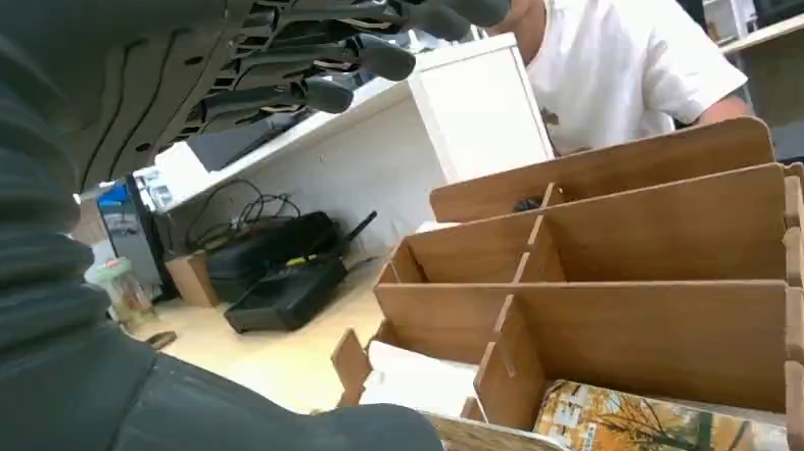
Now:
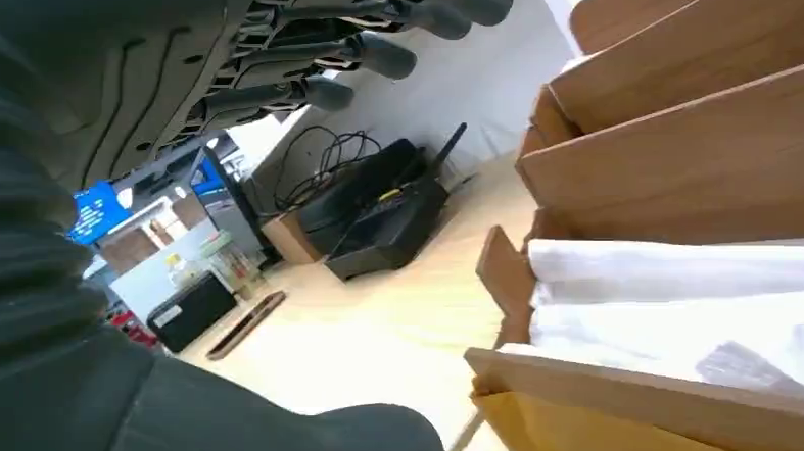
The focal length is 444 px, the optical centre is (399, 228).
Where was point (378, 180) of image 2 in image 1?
[290, 245]
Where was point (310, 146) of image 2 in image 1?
[234, 195]
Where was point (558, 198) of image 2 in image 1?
[395, 316]
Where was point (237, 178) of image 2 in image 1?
[152, 209]
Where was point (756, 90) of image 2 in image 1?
[485, 289]
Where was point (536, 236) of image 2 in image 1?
[377, 338]
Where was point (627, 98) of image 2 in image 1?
[450, 260]
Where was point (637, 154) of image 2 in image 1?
[436, 303]
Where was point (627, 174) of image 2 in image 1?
[432, 313]
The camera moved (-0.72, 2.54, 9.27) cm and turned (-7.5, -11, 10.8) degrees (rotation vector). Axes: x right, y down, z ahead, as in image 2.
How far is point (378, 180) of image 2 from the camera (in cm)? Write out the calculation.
Same point in image 1: (290, 245)
Lens distortion: small
Corrected for the turn = (290, 245) rotated by (7.5, 11, -10.8) degrees = (376, 199)
Parallax in y = 199 - 180 = 19 px
Pixels from centre = 199 - 228 = -29 px
Depth = (focal length * move down - pixels from centre * move ahead) / parallax = (444 * 2.54 - (-29) * 9.27) / 19 = (1127.76 - (-268.83)) / 19 = 1396.59 / 19 = 73.5 cm
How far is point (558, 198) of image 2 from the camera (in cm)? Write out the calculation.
Same point in image 1: (395, 316)
Lens distortion: small
Corrected for the turn = (395, 316) rotated by (7.5, 11, -10.8) degrees = (491, 249)
Parallax in x = 491 - 558 = -67 px
Pixels from centre = 491 - 399 = 92 px
Depth = (focal length * move right - pixels from centre * move ahead) / parallax = (444 * (-0.72) - 92 * 9.27) / (-67) = (-319.68 - 852.84) / (-67) = -1172.52 / (-67) = 17.5 cm
